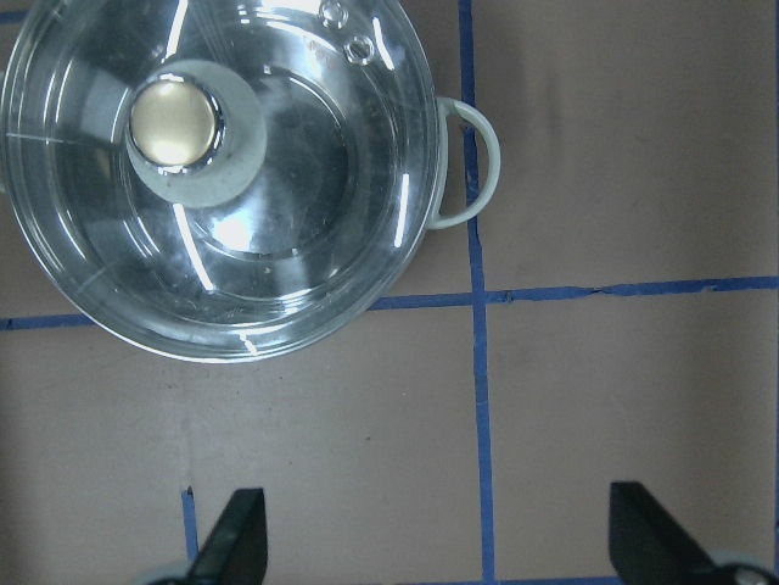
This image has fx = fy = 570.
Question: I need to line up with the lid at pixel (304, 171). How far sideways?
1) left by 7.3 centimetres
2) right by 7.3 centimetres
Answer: 1

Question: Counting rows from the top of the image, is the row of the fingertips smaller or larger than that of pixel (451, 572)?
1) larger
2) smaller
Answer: 2

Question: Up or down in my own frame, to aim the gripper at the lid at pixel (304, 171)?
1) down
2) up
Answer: 2

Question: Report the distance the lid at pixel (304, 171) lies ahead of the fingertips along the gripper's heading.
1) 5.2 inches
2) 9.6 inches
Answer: 2

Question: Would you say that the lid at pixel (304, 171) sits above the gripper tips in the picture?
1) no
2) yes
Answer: 2

